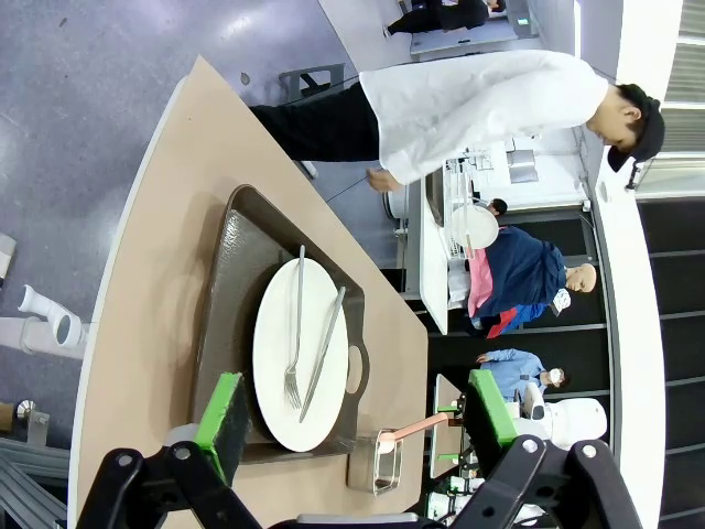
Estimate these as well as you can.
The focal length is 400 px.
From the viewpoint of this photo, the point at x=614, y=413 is 3.61m away.
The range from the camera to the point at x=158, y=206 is 0.33m.
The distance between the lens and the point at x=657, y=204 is 4.26m.
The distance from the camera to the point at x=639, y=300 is 3.91m.
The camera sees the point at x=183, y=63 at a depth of 1.43m.
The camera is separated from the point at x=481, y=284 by 2.20m.
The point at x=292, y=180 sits 0.56m from the camera.
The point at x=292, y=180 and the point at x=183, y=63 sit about 1.30m from each other.
